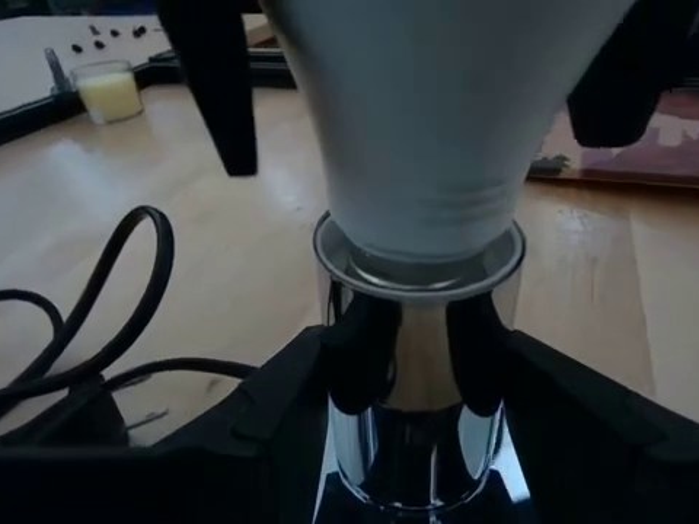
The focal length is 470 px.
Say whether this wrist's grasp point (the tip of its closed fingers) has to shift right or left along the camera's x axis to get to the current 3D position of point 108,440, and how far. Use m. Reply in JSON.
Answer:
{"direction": "left", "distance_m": 0.089}

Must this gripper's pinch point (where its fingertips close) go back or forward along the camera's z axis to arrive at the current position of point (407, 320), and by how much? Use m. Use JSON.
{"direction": "back", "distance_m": 0.029}

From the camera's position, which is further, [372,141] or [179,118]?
[179,118]

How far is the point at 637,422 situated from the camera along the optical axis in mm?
61

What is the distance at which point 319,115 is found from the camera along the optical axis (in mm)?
66

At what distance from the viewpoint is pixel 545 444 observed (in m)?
0.078

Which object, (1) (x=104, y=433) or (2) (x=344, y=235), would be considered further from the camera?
(1) (x=104, y=433)

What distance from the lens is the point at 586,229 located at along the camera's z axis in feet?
0.775

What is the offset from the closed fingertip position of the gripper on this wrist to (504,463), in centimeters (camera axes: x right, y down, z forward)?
(2.7, 3.4, 1.5)

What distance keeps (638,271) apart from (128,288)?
0.233 m

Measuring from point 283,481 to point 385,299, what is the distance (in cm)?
3.1

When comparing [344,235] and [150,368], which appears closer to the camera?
[344,235]

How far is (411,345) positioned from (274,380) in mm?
24

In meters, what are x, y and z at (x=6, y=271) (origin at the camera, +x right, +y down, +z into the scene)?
(-0.172, 0.005, 0.243)

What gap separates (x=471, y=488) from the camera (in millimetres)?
111

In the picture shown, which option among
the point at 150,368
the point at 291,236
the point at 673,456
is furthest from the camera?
the point at 291,236

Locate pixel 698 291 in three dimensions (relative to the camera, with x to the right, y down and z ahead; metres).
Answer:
(0.148, 0.013, 0.191)

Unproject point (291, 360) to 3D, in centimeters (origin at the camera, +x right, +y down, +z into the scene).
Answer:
(-1.0, 1.8, 8.5)

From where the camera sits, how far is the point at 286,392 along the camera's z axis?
0.072 metres

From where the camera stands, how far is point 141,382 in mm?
175

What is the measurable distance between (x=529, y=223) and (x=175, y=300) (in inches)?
7.05

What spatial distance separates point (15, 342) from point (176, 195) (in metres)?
0.132

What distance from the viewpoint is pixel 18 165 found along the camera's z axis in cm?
36.7

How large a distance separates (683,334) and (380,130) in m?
0.173

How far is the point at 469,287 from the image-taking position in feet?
0.255

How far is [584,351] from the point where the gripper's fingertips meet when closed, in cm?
9.6

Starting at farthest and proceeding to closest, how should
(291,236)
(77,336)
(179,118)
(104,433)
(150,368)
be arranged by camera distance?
(179,118) → (291,236) → (77,336) → (150,368) → (104,433)
